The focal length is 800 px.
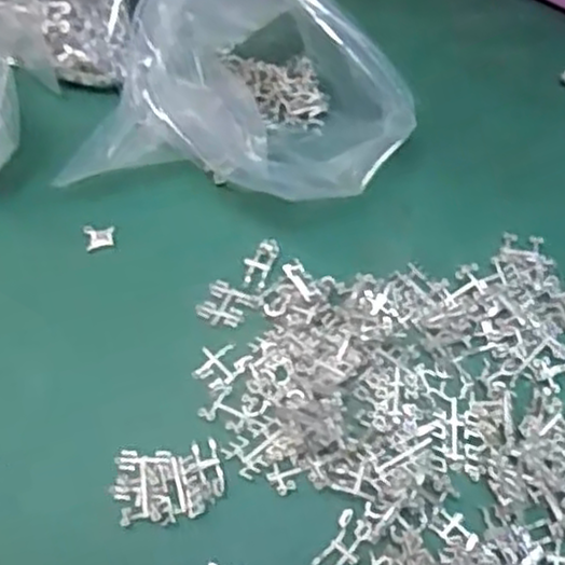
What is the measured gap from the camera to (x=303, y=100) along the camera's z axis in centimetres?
53.8

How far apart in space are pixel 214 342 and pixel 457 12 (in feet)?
1.028

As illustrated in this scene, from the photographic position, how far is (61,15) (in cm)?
58.8

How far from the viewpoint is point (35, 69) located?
1.961 feet

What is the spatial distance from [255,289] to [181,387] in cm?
7.2

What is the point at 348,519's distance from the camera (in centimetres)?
38.7

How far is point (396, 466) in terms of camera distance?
0.396m

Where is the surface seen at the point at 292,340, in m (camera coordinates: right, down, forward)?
(0.007, 0.032, 0.441)

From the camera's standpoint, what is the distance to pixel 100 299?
0.486 meters

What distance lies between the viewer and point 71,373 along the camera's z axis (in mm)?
461

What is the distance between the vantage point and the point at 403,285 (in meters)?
0.456

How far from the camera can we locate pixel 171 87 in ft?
1.532

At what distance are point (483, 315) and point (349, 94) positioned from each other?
7.07 inches

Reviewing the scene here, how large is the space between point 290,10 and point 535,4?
18.7cm

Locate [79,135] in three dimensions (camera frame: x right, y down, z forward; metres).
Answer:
(-0.124, -0.091, 0.531)

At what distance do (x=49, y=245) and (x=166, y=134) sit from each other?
98mm

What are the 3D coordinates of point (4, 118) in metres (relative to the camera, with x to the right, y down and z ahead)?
(-0.154, -0.093, 0.489)

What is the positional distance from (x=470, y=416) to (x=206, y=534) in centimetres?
14.5
